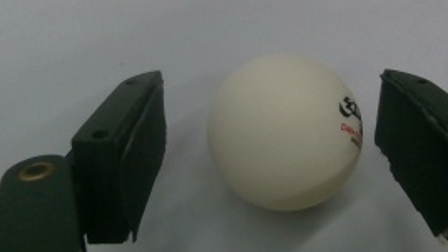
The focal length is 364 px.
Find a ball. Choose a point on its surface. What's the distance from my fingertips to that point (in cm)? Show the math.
Where the fingertips would meet: pixel (266, 97), depth: about 11.4 cm
Ball: pixel (286, 130), depth: about 7.9 cm
Ahead = object depth - fingertip depth = 7.9 - 11.4 = -3.5 cm
Right of the fingertips: about 0.2 cm
Down from the fingertips: about 0.5 cm
Straight-line distance = sqrt(ahead^2 + right^2 + down^2) = sqrt((-3.5)^2 + 0.2^2 + 0.5^2) = 3.5 cm
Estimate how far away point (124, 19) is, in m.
0.14
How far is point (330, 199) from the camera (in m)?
0.11
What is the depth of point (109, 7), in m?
0.14
